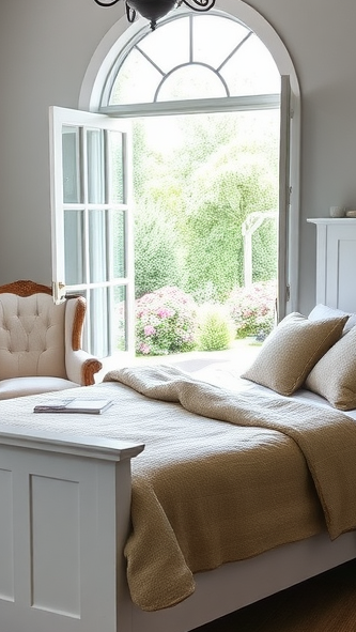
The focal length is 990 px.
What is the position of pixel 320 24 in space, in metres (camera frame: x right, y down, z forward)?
(0.72, -1.48, 5.13)

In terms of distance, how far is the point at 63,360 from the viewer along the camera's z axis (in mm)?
5356

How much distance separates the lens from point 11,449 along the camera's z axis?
284 centimetres

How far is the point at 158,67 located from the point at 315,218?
1.45m

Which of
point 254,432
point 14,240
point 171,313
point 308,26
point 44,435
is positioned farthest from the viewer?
point 171,313

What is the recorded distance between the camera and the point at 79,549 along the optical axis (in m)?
2.69

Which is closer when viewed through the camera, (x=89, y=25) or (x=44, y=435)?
(x=44, y=435)

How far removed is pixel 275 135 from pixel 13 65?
15.0 feet

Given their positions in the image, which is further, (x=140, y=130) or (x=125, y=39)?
(x=140, y=130)

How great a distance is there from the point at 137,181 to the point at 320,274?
594 cm

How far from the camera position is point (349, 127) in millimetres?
5088

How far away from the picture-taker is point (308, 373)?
13.8 feet

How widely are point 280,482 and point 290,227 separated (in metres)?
2.27

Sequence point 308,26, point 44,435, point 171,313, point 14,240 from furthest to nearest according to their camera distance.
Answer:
point 171,313 > point 14,240 > point 308,26 > point 44,435

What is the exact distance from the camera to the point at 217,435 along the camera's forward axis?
131 inches

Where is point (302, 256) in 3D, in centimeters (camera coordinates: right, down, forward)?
(65, -31, 523)

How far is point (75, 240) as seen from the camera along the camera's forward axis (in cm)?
571

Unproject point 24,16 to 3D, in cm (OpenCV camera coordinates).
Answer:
(-93, -180, 604)

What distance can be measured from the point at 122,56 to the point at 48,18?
0.51 m

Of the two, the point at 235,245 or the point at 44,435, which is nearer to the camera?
the point at 44,435

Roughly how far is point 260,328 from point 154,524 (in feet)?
23.8

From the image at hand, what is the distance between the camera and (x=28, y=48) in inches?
238

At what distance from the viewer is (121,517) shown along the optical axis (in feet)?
8.66
